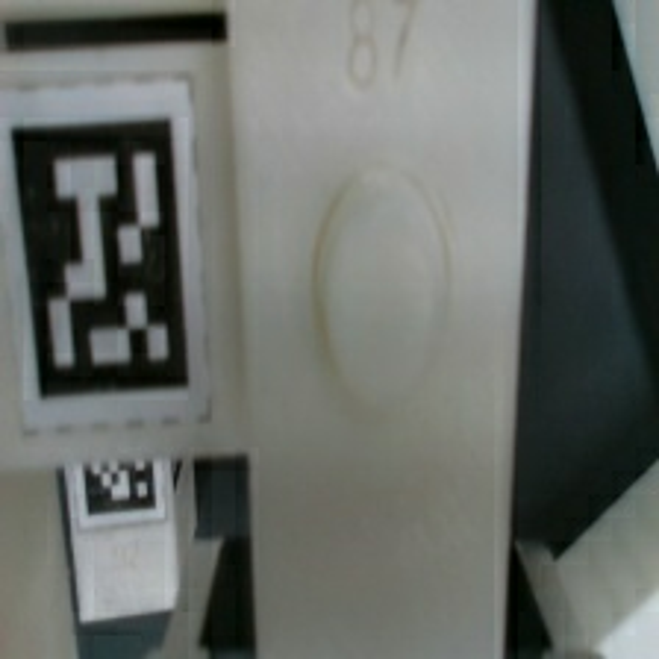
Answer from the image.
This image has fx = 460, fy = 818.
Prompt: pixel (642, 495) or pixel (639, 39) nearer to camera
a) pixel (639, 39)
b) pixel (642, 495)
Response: a

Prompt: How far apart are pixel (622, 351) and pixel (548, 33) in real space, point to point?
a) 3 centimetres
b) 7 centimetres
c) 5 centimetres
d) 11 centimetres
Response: b

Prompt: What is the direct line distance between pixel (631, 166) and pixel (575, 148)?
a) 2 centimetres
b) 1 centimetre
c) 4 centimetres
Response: a

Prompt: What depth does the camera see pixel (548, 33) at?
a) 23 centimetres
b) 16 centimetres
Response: b

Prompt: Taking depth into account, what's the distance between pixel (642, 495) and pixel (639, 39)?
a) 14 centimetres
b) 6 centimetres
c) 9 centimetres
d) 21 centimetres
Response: c

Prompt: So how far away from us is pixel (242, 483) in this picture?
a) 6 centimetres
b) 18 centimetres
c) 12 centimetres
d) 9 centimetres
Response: b

